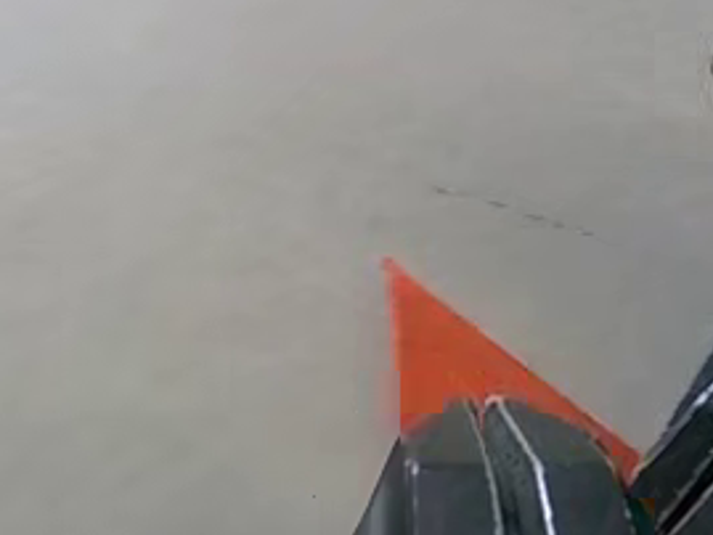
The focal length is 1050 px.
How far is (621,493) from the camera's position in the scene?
7.2cm

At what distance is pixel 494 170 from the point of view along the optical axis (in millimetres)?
174

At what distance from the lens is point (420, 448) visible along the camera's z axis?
0.077 meters

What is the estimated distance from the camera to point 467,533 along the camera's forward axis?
68 mm
